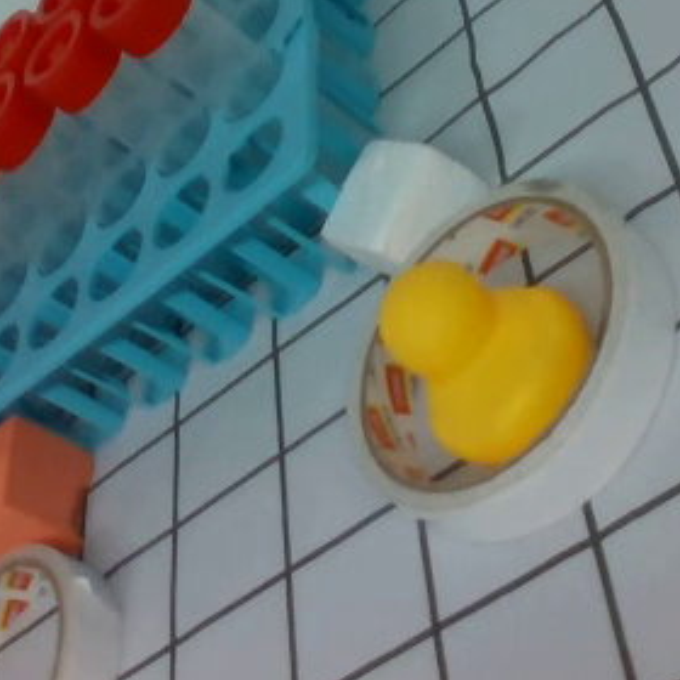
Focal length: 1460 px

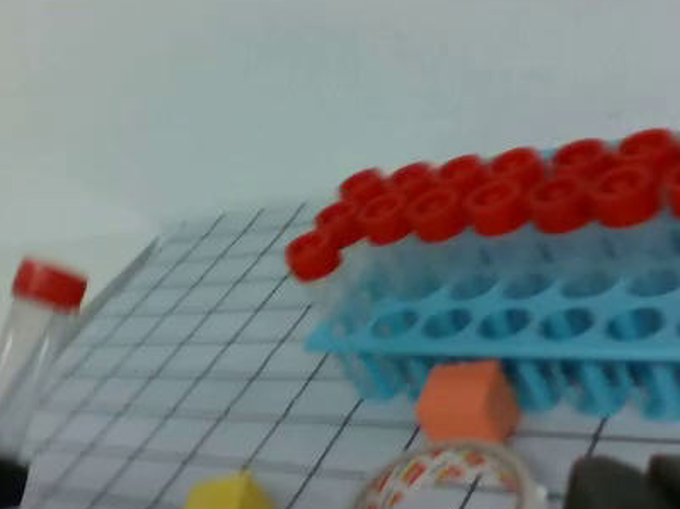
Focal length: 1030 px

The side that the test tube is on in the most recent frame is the right.
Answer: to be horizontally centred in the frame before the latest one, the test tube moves right.
